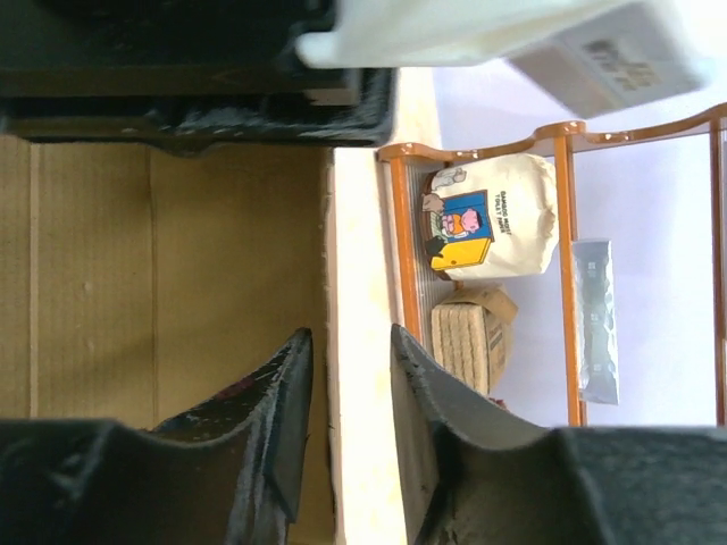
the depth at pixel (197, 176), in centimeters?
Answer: Maybe 21.5 centimeters.
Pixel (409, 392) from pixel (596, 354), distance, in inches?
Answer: Straight line: 16.3 inches.
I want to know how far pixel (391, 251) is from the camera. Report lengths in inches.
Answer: The camera is 17.2 inches from pixel (391, 251).
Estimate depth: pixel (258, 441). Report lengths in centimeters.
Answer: Roughly 7.1 centimeters.
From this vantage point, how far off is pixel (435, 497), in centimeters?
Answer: That's 7.6 centimeters.
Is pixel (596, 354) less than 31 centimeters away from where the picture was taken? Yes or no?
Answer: No.
